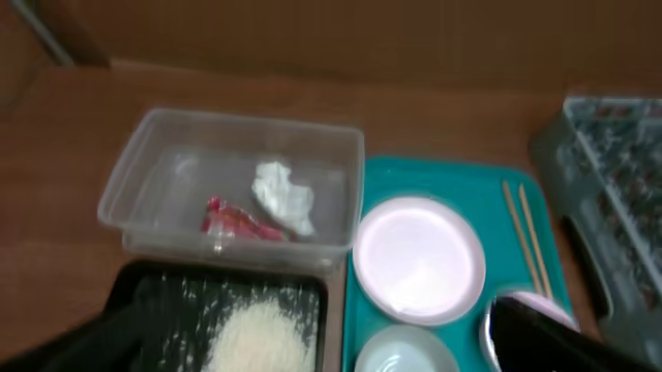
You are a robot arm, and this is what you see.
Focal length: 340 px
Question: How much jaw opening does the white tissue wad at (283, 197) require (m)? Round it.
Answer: 0.06 metres

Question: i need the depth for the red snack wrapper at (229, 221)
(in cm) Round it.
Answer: 47 centimetres

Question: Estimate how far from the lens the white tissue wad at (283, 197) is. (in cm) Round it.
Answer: 48 centimetres

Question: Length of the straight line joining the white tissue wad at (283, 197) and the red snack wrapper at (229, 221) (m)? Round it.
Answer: 0.08 metres

